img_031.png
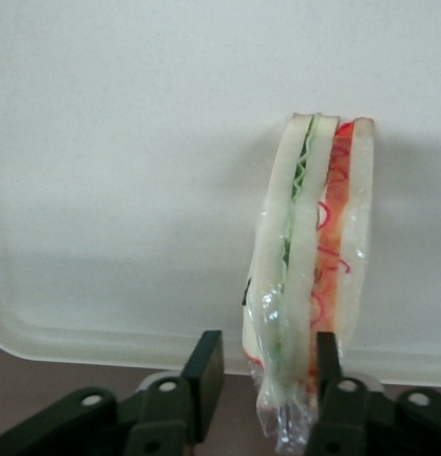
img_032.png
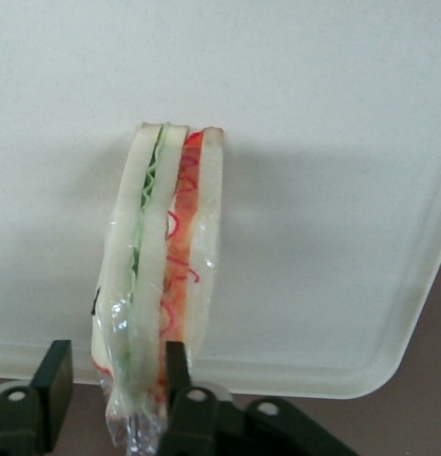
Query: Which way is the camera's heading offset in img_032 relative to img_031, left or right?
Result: right
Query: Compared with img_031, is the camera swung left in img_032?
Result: no
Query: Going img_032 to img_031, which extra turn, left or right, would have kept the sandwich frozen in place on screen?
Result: right
